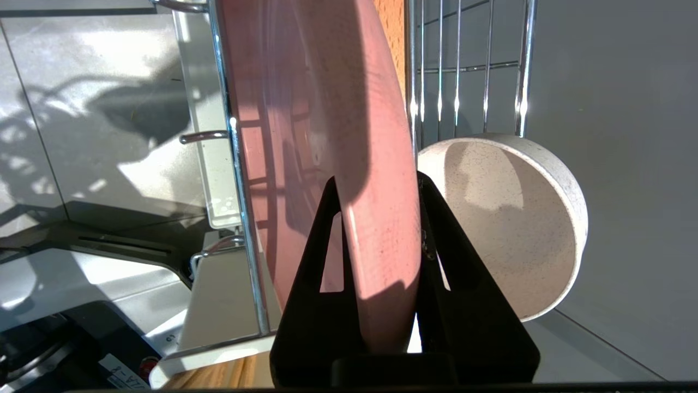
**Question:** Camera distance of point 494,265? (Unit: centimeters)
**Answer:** Around 22.8 cm

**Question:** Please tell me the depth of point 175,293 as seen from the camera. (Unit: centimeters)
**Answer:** Around 53.8 cm

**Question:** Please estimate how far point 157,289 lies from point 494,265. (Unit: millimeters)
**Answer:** Around 492 mm

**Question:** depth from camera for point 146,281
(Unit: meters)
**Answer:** Around 0.523 m

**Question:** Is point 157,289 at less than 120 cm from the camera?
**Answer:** Yes

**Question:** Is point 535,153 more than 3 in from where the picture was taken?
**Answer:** Yes

